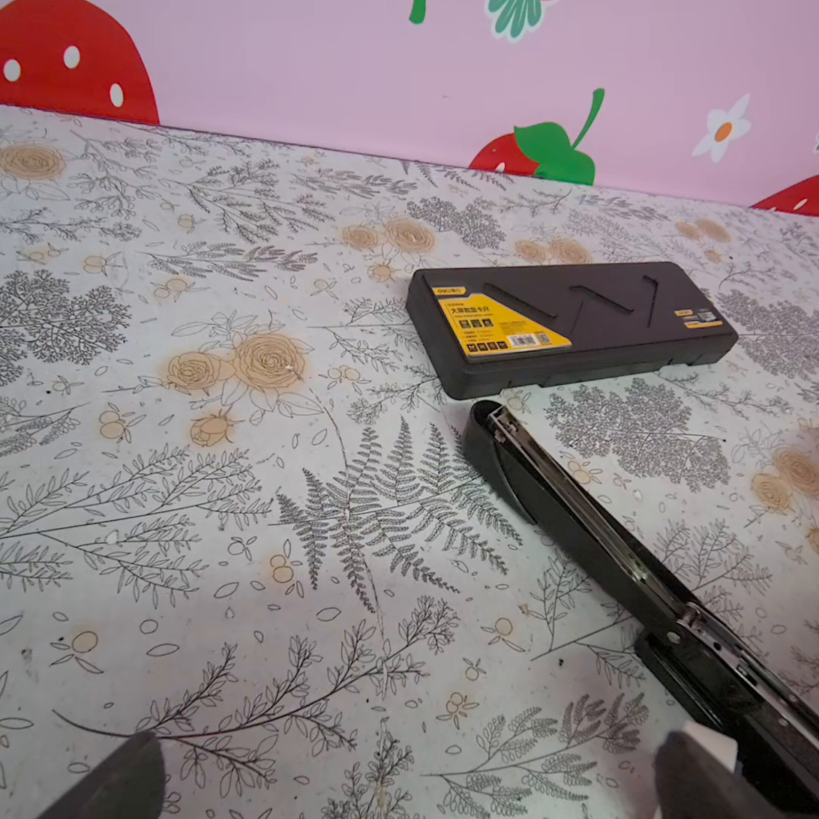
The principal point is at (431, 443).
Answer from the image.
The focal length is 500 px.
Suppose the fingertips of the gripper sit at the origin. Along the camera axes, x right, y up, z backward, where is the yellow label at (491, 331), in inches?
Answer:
1.9, 5.2, -8.8
